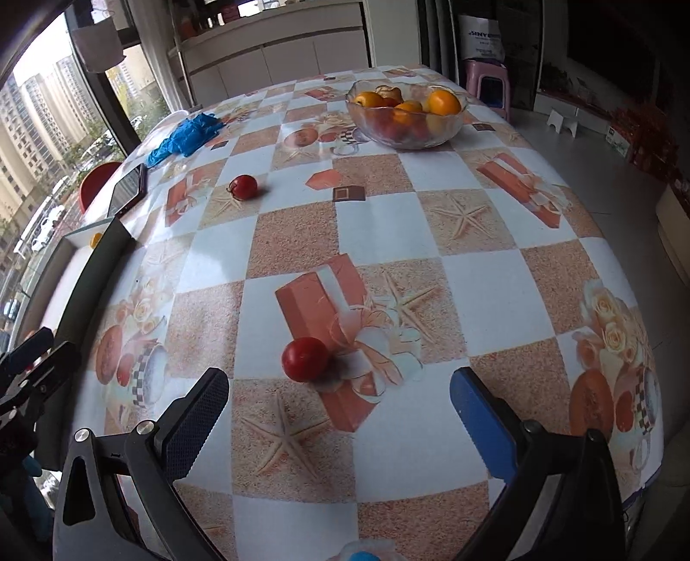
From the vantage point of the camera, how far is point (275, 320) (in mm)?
152

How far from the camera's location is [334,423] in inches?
4.67

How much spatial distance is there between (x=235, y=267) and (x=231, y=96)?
65.82 inches

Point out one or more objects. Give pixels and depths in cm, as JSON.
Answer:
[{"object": "checked table", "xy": [387, 224], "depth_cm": 17.8}, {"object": "red fruit", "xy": [305, 358], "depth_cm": 12.0}]

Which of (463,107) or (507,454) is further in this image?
(463,107)

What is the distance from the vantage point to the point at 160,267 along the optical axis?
19.6 centimetres

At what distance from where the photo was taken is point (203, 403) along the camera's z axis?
8.5cm

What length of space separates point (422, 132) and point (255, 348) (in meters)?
0.22

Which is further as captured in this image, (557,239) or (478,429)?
(557,239)

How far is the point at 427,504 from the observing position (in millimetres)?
89

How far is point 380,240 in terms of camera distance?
0.564 feet

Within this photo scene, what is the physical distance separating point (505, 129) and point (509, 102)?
159.8 cm

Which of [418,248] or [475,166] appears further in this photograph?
[475,166]

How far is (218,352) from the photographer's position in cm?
14.5

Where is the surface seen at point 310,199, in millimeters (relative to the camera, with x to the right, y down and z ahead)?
(-22, -78, 204)

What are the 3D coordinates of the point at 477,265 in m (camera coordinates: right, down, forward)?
(0.088, -0.019, 0.152)

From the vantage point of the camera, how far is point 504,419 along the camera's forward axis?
66 millimetres

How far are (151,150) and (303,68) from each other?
1222 millimetres
